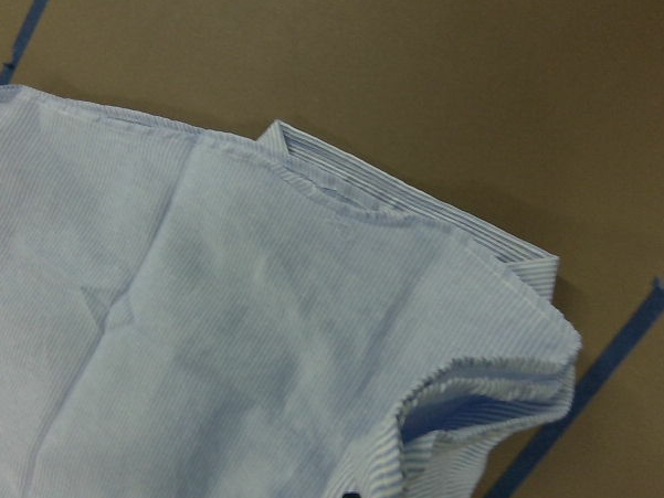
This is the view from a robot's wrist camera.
- farther item, point x=495, y=116 vs point x=90, y=93: point x=90, y=93
- distance from camera to point x=242, y=396: 27.9 cm
- point x=83, y=12 or point x=651, y=162 farther away: point x=83, y=12
- est. distance point x=83, y=12 to point x=651, y=162: 33.6 cm
